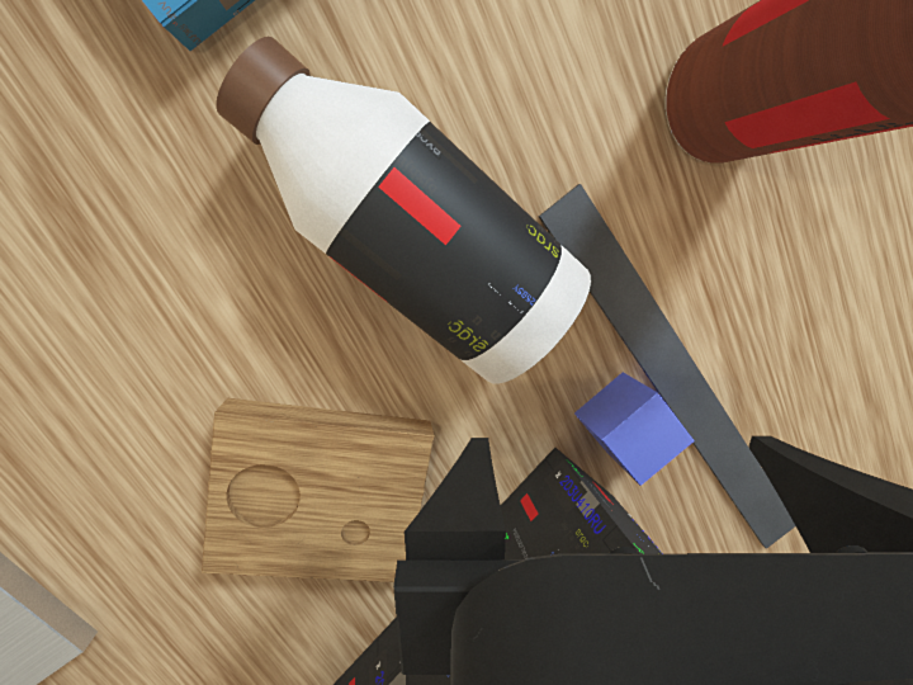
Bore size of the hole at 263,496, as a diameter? Around 1.2 inches.
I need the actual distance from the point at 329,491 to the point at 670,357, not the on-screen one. Around 6.7 inches.
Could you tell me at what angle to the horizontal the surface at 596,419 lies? Around 90 deg.
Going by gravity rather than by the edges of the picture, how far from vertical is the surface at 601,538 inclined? Around 0 deg.
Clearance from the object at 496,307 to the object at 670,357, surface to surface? Around 0.5 inches.
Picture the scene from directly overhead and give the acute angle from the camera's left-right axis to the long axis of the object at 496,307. Around 40 deg.
